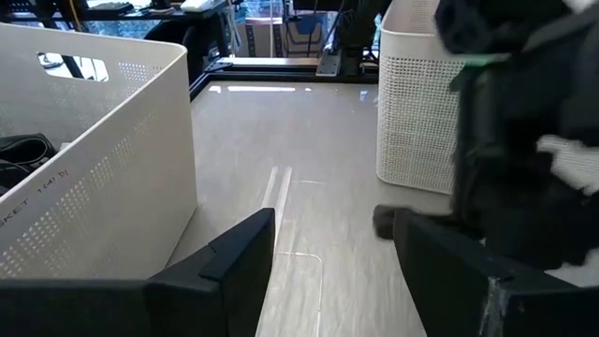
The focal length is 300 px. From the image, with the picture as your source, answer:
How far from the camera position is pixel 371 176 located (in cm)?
48.8

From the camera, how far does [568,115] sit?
0.506ft

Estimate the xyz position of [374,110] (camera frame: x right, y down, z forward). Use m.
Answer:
(0.156, -0.133, 0.653)

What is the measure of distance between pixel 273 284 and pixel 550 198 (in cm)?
27.2

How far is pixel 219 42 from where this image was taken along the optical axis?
260.9 centimetres

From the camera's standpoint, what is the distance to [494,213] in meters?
0.189

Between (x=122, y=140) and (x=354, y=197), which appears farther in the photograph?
(x=354, y=197)

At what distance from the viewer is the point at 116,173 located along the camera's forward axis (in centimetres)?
23.2

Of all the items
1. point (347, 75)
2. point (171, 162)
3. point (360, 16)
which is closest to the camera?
point (171, 162)

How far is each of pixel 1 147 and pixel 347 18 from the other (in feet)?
2.013

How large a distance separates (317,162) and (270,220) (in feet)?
1.417

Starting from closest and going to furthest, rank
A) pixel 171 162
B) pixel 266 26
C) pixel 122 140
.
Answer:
1. pixel 122 140
2. pixel 171 162
3. pixel 266 26

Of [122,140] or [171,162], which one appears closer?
[122,140]

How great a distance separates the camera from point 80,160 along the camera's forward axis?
0.190 metres

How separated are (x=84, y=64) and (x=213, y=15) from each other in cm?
233.0

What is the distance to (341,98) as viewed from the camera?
70.6 cm

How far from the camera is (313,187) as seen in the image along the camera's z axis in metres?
0.474

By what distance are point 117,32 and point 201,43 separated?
0.615 metres

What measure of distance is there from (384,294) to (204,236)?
0.777 ft

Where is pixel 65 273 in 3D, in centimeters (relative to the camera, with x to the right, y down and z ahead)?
(-15.6, 6.6, 19.7)

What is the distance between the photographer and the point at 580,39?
0.143 meters

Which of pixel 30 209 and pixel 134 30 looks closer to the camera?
pixel 30 209

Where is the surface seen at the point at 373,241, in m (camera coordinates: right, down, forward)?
(0.092, 0.088, 0.389)
